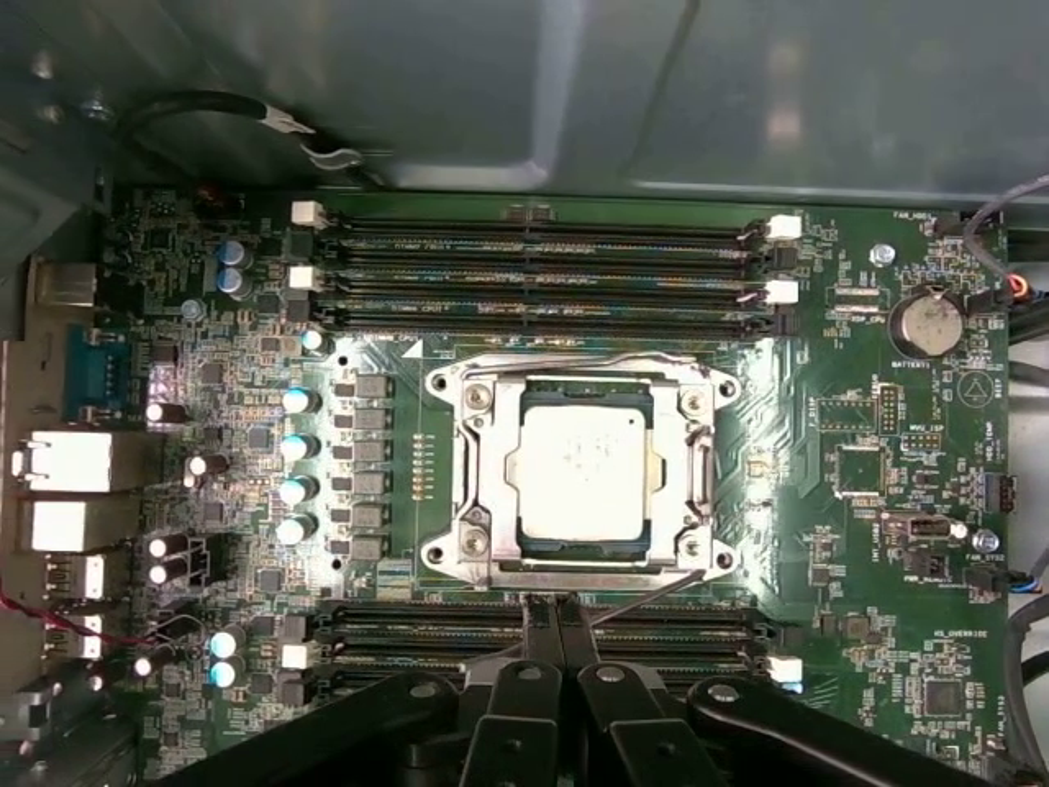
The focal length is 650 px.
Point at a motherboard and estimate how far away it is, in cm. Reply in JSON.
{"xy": [423, 409], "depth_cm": 21.6}
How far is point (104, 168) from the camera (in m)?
0.177
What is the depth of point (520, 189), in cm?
21.8
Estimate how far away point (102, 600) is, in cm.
20.2
